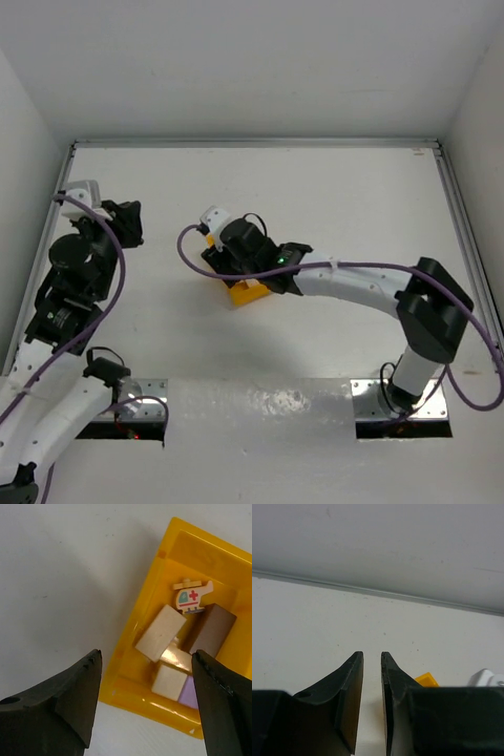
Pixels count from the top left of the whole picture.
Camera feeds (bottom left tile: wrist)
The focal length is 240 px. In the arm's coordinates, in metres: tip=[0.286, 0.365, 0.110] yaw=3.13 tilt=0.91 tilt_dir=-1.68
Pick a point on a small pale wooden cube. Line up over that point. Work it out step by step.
Small pale wooden cube: pixel (169, 682)
Going straight down, the gripper lands at: (135, 644)
Offset right in the image: about 0.032 m
Offset up in the image: about -0.037 m
Image right, in the arm's axes = (cos(yaw), sin(yaw)) = (cos(3.13), sin(3.13)) = (-1.000, 0.012)
Image up, in the arm's axes = (-sin(yaw), cos(yaw)) = (-0.012, -1.000)
Move = offset right * image right + offset up * image up = 0.032 * (-1.000, 0.012) + (-0.037) * (-0.012, -1.000) = (-0.032, 0.037) m
Target = tip + move = (0.286, 0.365) + (-0.032, 0.037) = (0.254, 0.402) m
Length of the move = sqrt((-0.032)^2 + 0.037^2) = 0.049 m
Already lined up (within 0.02 m)? 0.049 >= 0.02, so no
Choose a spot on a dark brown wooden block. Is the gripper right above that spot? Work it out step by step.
Dark brown wooden block: pixel (213, 630)
Going straight down, the gripper lands at: (135, 644)
Offset right in the image: about 0.080 m
Offset up in the image: about 0.014 m
Image right, in the arm's axes = (cos(yaw), sin(yaw)) = (cos(3.13), sin(3.13)) = (-1.000, 0.012)
Image up, in the arm's axes = (-sin(yaw), cos(yaw)) = (-0.012, -1.000)
Move = offset right * image right + offset up * image up = 0.080 * (-1.000, 0.012) + 0.014 * (-0.012, -1.000) = (-0.080, -0.013) m
Target = tip + move = (0.286, 0.365) + (-0.080, -0.013) = (0.206, 0.352) m
Length of the move = sqrt((-0.080)^2 + (-0.013)^2) = 0.081 m
Lined up (within 0.02 m)? 0.081 >= 0.02, so no
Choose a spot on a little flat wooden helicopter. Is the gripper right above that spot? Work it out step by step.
Little flat wooden helicopter: pixel (193, 596)
Going straight down, the gripper lands at: (135, 644)
Offset right in the image: about 0.063 m
Offset up in the image: about 0.052 m
Image right, in the arm's axes = (cos(yaw), sin(yaw)) = (cos(3.13), sin(3.13)) = (-1.000, 0.012)
Image up, in the arm's axes = (-sin(yaw), cos(yaw)) = (-0.012, -1.000)
Move = offset right * image right + offset up * image up = 0.063 * (-1.000, 0.012) + 0.052 * (-0.012, -1.000) = (-0.064, -0.051) m
Target = tip + move = (0.286, 0.365) + (-0.064, -0.051) = (0.222, 0.314) m
Length of the move = sqrt((-0.064)^2 + (-0.051)^2) = 0.082 m
Lined up (within 0.02 m)? 0.082 >= 0.02, so no
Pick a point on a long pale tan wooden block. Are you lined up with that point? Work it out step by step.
Long pale tan wooden block: pixel (161, 632)
Going straight down, the gripper lands at: (135, 644)
Offset right in the image: about 0.028 m
Offset up in the image: about 0.013 m
Image right, in the arm's axes = (cos(yaw), sin(yaw)) = (cos(3.13), sin(3.13)) = (-1.000, 0.012)
Image up, in the arm's axes = (-sin(yaw), cos(yaw)) = (-0.012, -1.000)
Move = offset right * image right + offset up * image up = 0.028 * (-1.000, 0.012) + 0.013 * (-0.012, -1.000) = (-0.028, -0.013) m
Target = tip + move = (0.286, 0.365) + (-0.028, -0.013) = (0.258, 0.352) m
Length of the move = sqrt((-0.028)^2 + (-0.013)^2) = 0.031 m
Lined up (within 0.02 m)? 0.031 >= 0.02, so no
